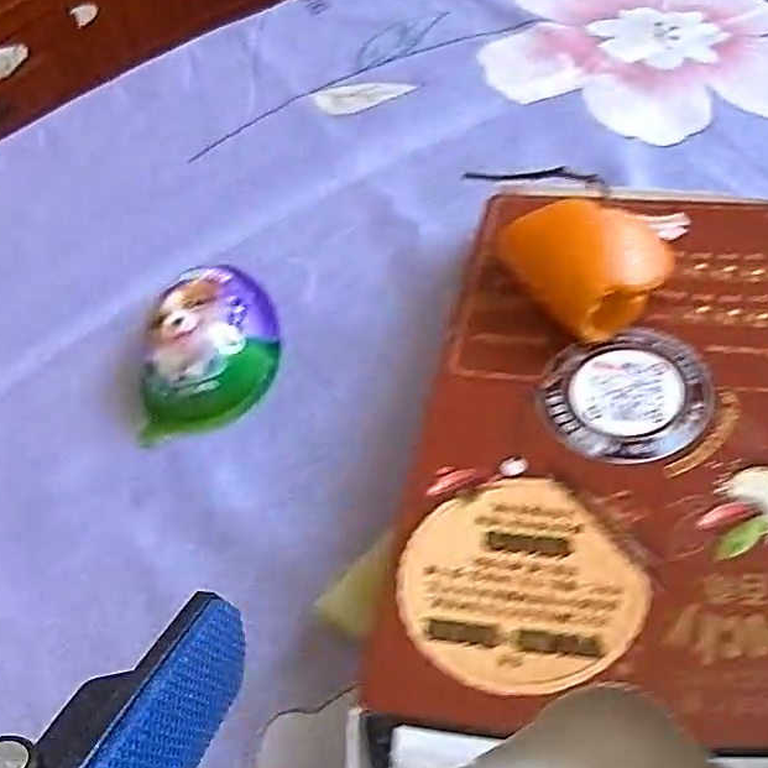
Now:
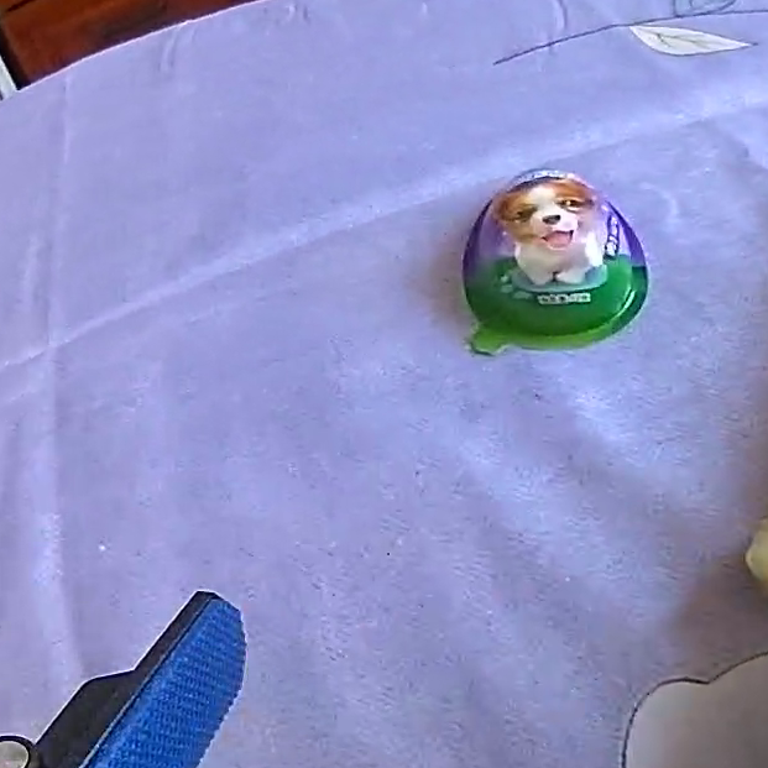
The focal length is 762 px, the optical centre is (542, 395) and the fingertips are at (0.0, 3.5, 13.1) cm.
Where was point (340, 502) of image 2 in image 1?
[52, 589]
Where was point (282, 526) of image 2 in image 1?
[18, 613]
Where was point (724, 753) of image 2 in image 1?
out of view
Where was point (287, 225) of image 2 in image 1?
[20, 356]
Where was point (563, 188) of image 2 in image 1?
[192, 289]
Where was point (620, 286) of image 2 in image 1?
[251, 366]
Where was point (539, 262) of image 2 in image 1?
[170, 362]
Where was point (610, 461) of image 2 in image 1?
[237, 527]
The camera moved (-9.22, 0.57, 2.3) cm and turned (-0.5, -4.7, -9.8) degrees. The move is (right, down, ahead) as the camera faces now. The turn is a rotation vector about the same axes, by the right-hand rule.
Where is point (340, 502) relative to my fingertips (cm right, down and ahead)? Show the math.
In image 1: (52, 589)
Lens distortion: too large to triangulate
Depth ≈ 18.4 cm
Right of the camera ≈ -5.0 cm
Down from the camera ≈ 2.7 cm
Offset = (right, down, depth) - fingertips = (-5.0, 2.7, 18.4) - (0.0, 3.5, 13.1) = (-5.0, -0.8, 5.3) cm
Between the fingers? no
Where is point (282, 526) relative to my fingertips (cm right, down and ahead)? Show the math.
In image 1: (18, 613)
Lens distortion: too large to triangulate
Depth ≈ 18.1 cm
Right of the camera ≈ -6.5 cm
Down from the camera ≈ 3.3 cm
Offset = (right, down, depth) - fingertips = (-6.5, 3.3, 18.1) - (0.0, 3.5, 13.1) = (-6.5, -0.2, 5.0) cm
Between the fingers? no
